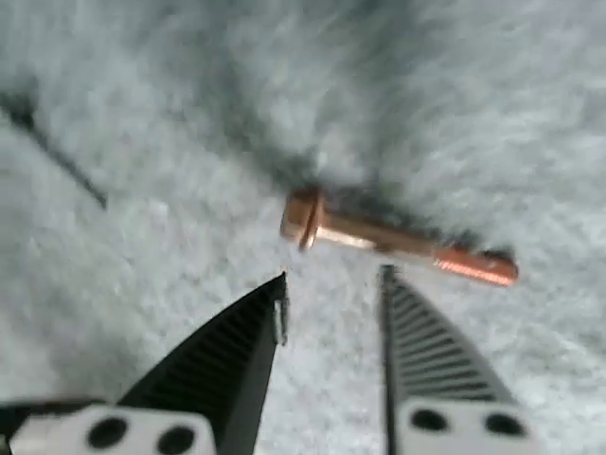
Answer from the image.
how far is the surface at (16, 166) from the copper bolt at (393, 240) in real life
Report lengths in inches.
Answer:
They're about 4.9 inches apart.
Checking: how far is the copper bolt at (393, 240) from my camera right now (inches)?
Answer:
The copper bolt at (393, 240) sits about 5.2 inches away.
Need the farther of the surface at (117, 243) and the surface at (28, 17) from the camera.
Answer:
The surface at (117, 243), by depth.
